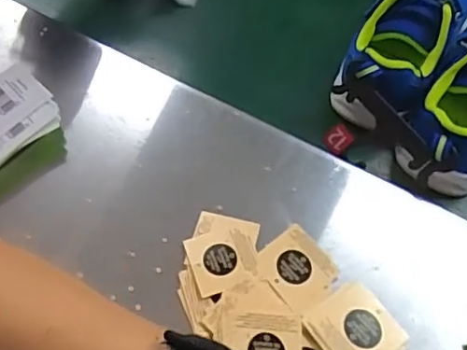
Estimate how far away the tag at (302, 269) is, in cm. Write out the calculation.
Endpoints: (271, 240), (326, 297)
Real size ≈ 5.3 cm
Size in pixels = √((326 − 271)² + (297 − 240)²) = 79 px
Focal length ≈ 560 px
Distance = focal length × real size / size in pixels = 560 × 5.3 / 79 = 37.6 cm
